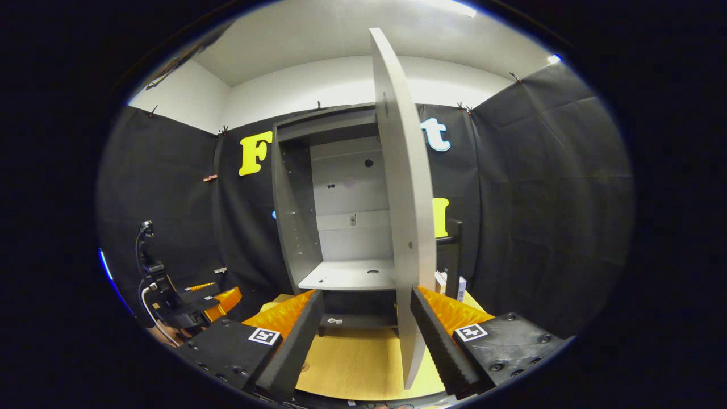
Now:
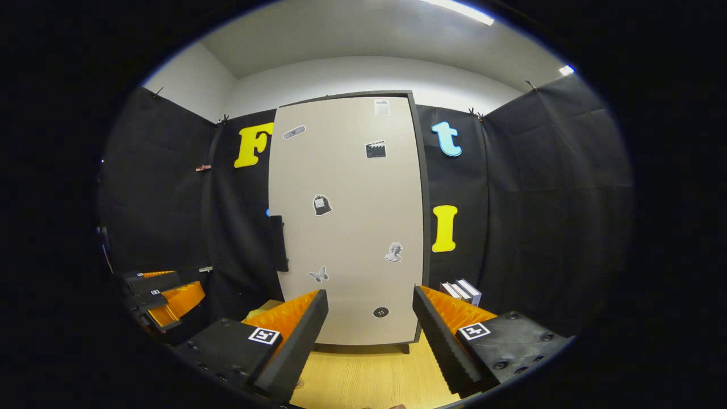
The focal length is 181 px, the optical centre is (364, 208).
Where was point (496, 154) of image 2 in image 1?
[485, 147]
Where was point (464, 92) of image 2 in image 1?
[456, 86]
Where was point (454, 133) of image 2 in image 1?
[443, 128]
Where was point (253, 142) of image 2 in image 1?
[254, 151]
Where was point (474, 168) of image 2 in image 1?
[464, 161]
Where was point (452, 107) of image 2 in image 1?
[441, 102]
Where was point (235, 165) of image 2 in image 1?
[240, 173]
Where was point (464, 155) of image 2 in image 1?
[453, 149]
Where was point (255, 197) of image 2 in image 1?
[261, 202]
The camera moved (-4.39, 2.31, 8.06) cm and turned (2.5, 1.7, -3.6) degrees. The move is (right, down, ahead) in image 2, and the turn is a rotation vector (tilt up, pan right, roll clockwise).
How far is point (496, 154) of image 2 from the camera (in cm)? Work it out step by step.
In image 1: (485, 147)
Lens distortion: too large to triangulate
Depth by eye ≈ 78.6 cm
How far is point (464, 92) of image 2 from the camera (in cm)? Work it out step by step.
In image 1: (456, 86)
Lens distortion: too large to triangulate
Depth by eye ≈ 90.5 cm
